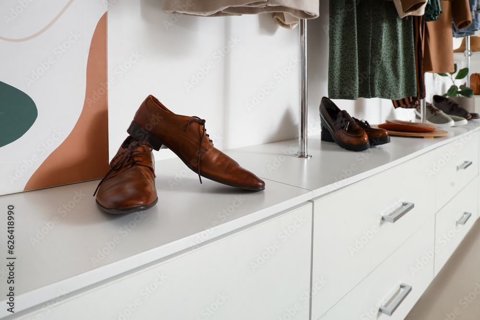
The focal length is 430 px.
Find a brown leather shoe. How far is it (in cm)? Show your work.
Position in the image: (189, 145)
Opposite edges: (137, 110), (263, 189)
Span in pixels = sqrt((263 - 137)^2 + (189 - 110)^2) = 149 px
Physical span: about 30.8 cm
Distance from the camera = focal length * physical span / span in pixels = 430 * 30.8 / 149 = 88.9 cm
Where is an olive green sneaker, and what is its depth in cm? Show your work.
Position in the image: (436, 116)
Opposite edges: (415, 109), (454, 124)
Span in pixels = sqrt((454 - 415)^2 + (124 - 109)^2) = 42 px
Physical span: about 20.4 cm
Distance from the camera = focal length * physical span / span in pixels = 430 * 20.4 / 42 = 208.9 cm
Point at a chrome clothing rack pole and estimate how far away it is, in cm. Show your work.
Position in the image: (303, 92)
Opposite edges: (303, 18), (303, 157)
Span in pixels = 157 - 18 = 139 px
Physical span: about 39.4 cm
Distance from the camera = focal length * physical span / span in pixels = 430 * 39.4 / 139 = 121.9 cm
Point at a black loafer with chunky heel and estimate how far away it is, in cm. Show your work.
Position in the image: (341, 127)
Opposite edges: (320, 106), (365, 149)
Span in pixels = sqrt((365 - 320)^2 + (149 - 106)^2) = 62 px
Physical span: about 19.3 cm
Distance from the camera = focal length * physical span / span in pixels = 430 * 19.3 / 62 = 133.9 cm
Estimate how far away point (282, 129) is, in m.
1.533
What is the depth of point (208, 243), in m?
0.729
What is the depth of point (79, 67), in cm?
95.2
